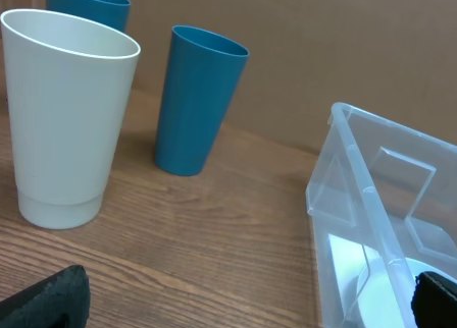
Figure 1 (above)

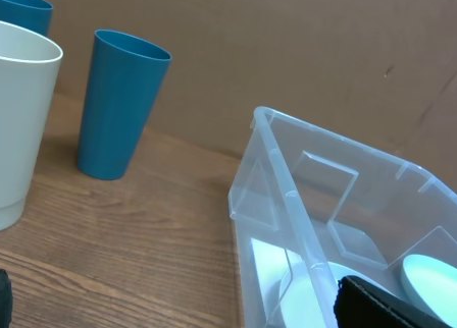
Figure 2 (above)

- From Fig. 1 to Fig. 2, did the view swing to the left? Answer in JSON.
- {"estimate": "no"}
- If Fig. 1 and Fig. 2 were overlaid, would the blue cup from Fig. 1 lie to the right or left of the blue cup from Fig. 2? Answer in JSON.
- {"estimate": "right"}
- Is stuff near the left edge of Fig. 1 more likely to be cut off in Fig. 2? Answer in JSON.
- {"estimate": "yes"}
